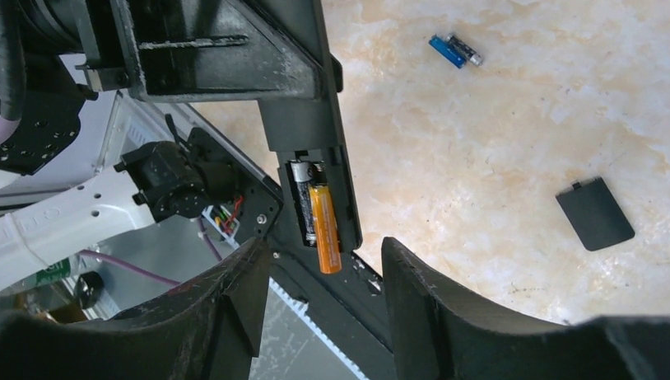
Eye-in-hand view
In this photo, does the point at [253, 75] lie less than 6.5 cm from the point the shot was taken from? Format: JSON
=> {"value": false}
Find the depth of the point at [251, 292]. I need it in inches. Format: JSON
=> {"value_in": 4}
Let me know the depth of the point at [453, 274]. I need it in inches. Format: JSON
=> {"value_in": 15}
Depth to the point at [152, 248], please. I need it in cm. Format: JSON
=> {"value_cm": 64}
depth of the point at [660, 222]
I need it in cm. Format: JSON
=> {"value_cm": 29}
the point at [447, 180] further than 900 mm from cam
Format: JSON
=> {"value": false}
